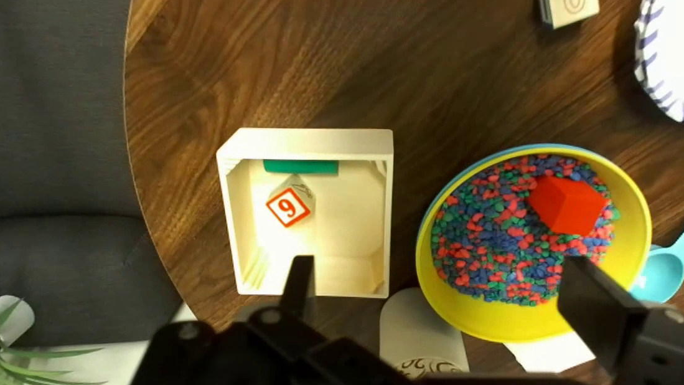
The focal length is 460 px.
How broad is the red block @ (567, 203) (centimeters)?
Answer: about 4.6 cm
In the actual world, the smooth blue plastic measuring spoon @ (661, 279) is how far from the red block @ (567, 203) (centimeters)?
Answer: about 18.4 cm
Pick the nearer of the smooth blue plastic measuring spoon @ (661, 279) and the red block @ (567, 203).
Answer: the red block
